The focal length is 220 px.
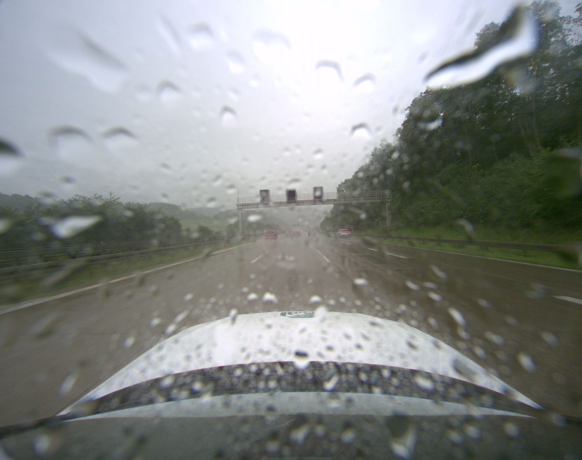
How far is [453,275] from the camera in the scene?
6.95 meters

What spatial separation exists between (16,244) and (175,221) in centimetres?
3262

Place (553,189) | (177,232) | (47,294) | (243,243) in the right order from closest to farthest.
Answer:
1. (47,294)
2. (553,189)
3. (243,243)
4. (177,232)

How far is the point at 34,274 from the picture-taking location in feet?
19.9

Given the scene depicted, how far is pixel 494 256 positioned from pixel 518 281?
611 centimetres

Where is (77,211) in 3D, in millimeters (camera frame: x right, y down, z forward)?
(-32966, -2499, 33011)

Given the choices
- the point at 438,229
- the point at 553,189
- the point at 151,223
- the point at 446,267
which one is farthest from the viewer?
the point at 151,223

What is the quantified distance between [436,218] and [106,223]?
157 feet

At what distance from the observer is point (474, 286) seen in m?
5.58

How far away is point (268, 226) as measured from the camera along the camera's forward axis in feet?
112

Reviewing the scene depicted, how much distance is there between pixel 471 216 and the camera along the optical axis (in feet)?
60.7

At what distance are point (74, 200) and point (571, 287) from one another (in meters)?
47.9

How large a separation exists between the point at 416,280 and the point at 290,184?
1122 inches

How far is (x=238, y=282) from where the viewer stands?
6.57m

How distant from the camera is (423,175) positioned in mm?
38049

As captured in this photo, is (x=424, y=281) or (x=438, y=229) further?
(x=438, y=229)

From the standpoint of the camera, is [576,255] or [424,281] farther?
[576,255]

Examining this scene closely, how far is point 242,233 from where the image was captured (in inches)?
1353

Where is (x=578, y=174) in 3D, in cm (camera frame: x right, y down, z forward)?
(1356, -255, 1043)

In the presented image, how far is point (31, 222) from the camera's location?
25.9 meters

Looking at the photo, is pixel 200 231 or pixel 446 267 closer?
pixel 446 267

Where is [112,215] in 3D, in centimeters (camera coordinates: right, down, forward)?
(-2921, -201, 3489)

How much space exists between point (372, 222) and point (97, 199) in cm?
4667
